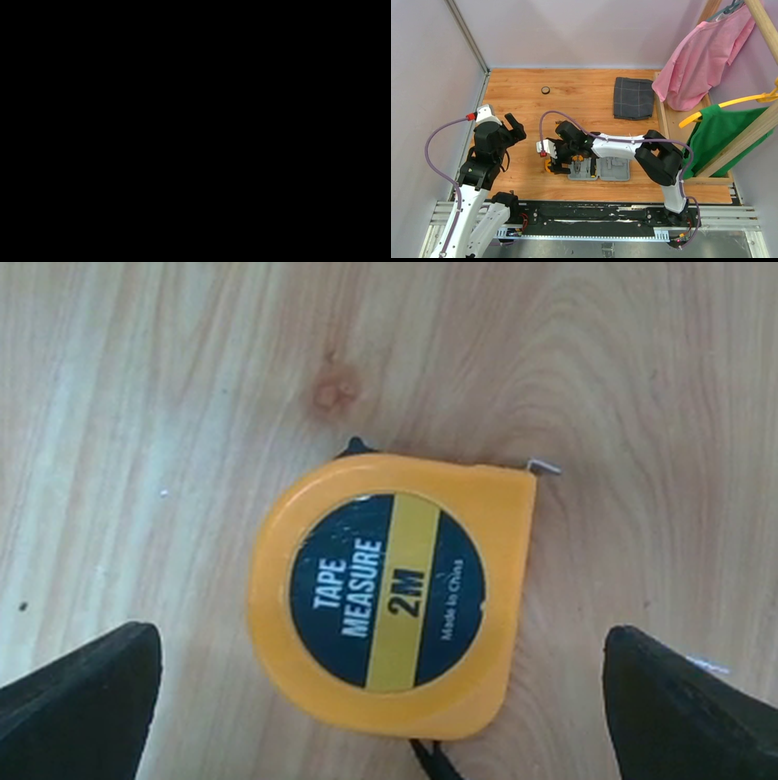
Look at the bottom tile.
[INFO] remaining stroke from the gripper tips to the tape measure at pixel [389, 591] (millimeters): 18
